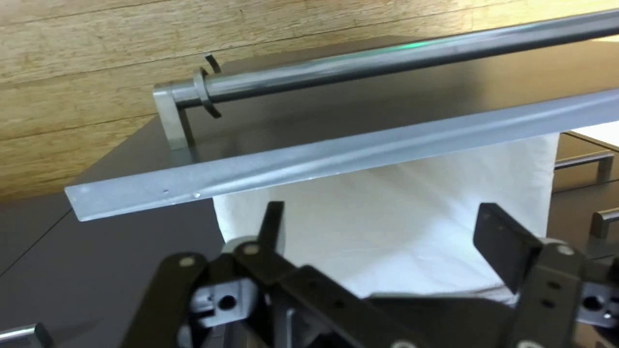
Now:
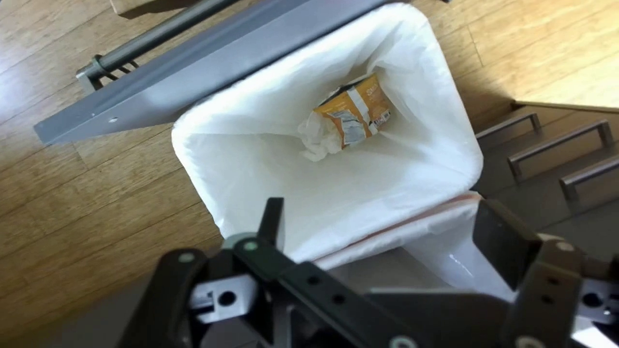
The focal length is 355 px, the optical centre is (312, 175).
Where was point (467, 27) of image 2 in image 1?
[472, 10]
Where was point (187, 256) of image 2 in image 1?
on the gripper
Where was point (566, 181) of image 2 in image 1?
[603, 216]
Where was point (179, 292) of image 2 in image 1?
on the gripper
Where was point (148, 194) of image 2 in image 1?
[43, 91]
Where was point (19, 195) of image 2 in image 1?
out of view
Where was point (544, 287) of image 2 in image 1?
on the gripper
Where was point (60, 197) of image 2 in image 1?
out of view
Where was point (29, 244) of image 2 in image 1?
out of view
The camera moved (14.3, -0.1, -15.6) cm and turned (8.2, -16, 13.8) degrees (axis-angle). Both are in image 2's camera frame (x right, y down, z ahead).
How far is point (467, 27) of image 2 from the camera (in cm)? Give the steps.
In image 1: (472, 10)
Lens distortion: small
Without the rotation = (472, 10) rotated by (-8.2, 16, -13.8) degrees = (548, -1)
Shift in x = 548 − 467 = 81 px
Pixels from centre = 548 − 312 = 236 px
Depth = (focal length × move right − pixels from centre × move ahead) / shift = (355 × 14.3 − 236 × (-15.6)) / 81 = (5076.5 − (-3681.6)) / 81 = 8758.1 / 81 = 108.1 cm
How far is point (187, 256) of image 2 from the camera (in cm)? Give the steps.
In image 1: it moves with the camera, so can't triangulate
Estimated depth ≈ 10.6 cm
